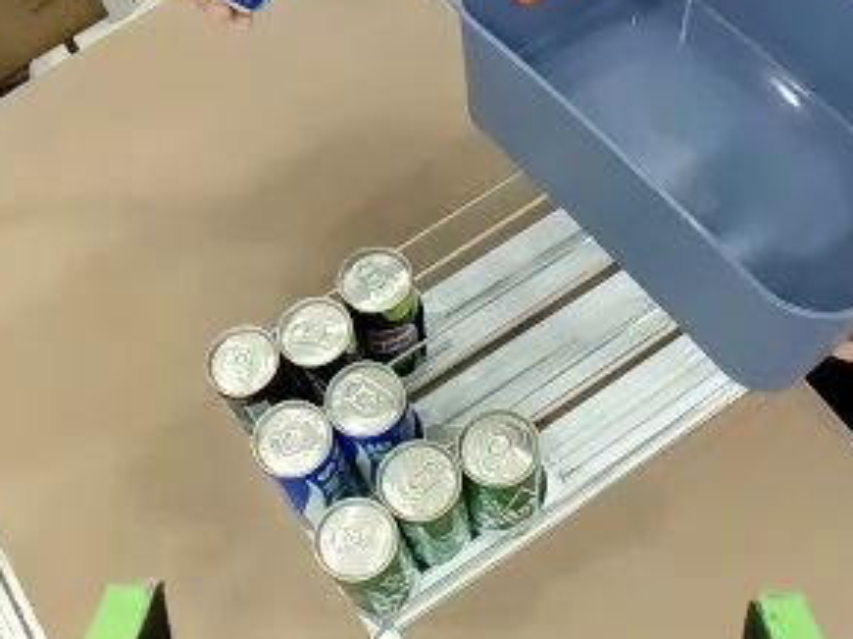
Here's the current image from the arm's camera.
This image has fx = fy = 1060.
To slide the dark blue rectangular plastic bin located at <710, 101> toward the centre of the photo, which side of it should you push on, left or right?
right
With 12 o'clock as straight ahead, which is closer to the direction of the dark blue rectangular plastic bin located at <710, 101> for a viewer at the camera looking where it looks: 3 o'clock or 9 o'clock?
3 o'clock
